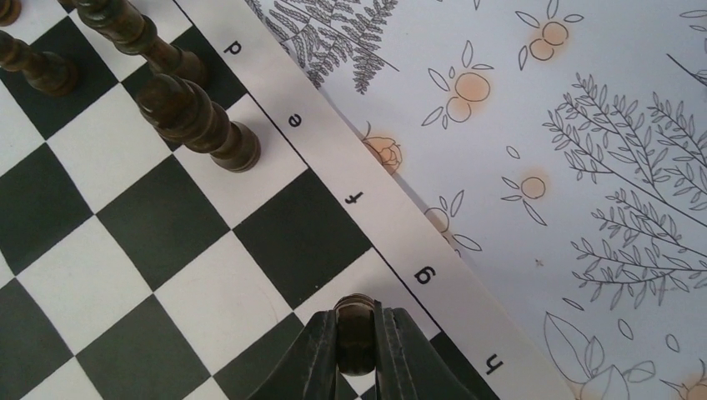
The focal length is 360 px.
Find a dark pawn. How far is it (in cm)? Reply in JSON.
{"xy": [50, 72], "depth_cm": 13.1}
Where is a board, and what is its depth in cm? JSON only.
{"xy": [175, 260], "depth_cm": 13.1}
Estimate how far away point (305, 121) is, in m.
0.133
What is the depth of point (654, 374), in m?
0.120
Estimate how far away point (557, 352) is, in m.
0.122
